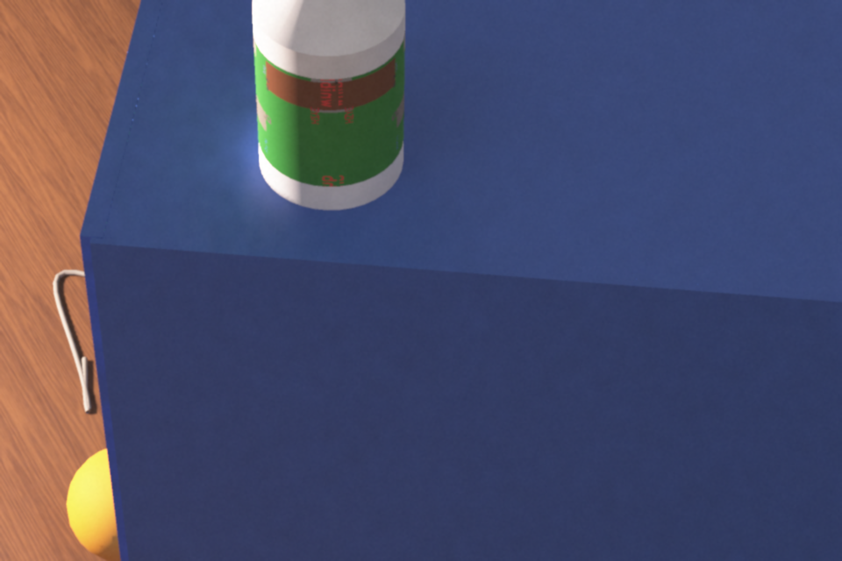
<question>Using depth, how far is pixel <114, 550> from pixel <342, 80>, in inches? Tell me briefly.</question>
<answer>Straight line: 22.8 inches.</answer>
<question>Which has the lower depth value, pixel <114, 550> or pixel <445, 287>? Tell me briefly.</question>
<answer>That would be pixel <445, 287>.</answer>
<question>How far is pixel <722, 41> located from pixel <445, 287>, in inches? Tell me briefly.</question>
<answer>I get 8.1 inches.</answer>
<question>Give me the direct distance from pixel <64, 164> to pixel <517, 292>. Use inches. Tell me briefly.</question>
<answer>~31.8 inches</answer>
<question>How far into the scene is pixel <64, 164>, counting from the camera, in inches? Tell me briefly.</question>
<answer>It's about 72.2 inches away.</answer>
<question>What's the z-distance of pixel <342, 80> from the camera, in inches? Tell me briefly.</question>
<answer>41.5 inches from the camera.</answer>
